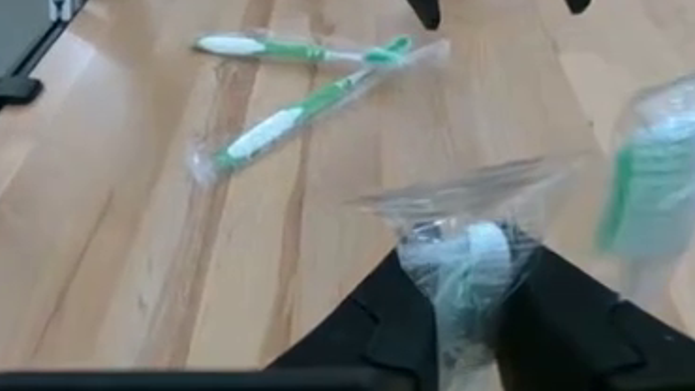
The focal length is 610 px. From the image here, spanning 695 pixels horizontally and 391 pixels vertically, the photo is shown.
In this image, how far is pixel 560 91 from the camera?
0.42 metres

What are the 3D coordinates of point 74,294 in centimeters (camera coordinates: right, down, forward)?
(-13.9, 4.9, 32.8)

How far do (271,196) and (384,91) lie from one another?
126 millimetres

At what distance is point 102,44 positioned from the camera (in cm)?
51.9

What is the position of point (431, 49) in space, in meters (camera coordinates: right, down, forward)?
(0.067, -0.116, 0.472)

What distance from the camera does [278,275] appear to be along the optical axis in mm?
324

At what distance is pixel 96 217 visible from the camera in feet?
1.21

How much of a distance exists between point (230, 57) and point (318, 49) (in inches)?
2.82

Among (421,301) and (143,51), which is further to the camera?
(143,51)

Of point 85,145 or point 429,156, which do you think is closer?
point 429,156

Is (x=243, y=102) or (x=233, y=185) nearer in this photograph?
(x=233, y=185)

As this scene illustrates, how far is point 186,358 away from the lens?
29.4 cm

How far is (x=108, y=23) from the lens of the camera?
0.55m

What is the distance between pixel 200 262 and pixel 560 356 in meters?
0.29

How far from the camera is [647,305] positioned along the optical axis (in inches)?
11.34

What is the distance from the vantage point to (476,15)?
509mm

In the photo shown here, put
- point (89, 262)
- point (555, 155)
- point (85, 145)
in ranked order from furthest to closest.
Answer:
point (85, 145), point (555, 155), point (89, 262)

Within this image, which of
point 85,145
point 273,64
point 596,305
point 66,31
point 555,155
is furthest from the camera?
point 66,31

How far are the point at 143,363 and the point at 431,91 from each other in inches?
10.08

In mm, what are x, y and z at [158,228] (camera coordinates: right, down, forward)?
(-105, 18, 356)

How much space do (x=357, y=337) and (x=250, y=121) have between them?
0.37 m

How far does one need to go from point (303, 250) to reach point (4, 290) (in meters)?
0.15

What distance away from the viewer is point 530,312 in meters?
0.08
